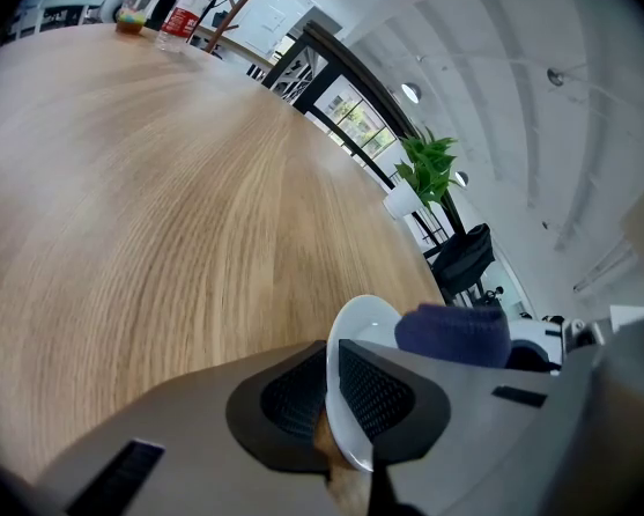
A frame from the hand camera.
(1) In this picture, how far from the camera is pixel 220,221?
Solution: About 4.1 inches
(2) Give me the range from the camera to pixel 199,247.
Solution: About 3.4 inches
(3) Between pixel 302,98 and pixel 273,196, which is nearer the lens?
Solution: Pixel 273,196
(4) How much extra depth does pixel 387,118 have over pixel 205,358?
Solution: About 19.3 inches
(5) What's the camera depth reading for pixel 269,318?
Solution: About 3.8 inches
